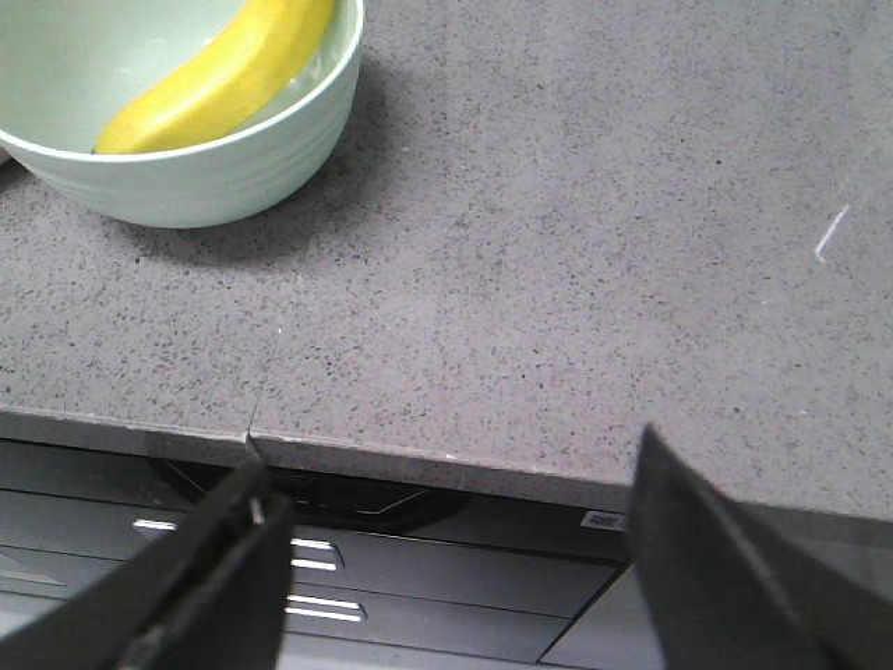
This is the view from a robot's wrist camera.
how far should the hand go to the side and up or down to be in front of the bowl located at <211, 173>
Reply in plain English. To point right at the bowl located at <211, 173>, I need to shift 10.5 cm to the left and 2.4 cm up.
Measure how far the banana located at <225, 77> is from the gripper's fingertips. Reply in plain English. Right now, the banana located at <225, 77> is 30.9 cm from the gripper tips.
how far away is the bowl located at <211, 173> from the camera in this shot
Reply in plain English. Relative to the camera, the bowl located at <211, 173> sits at a depth of 30.1 cm.
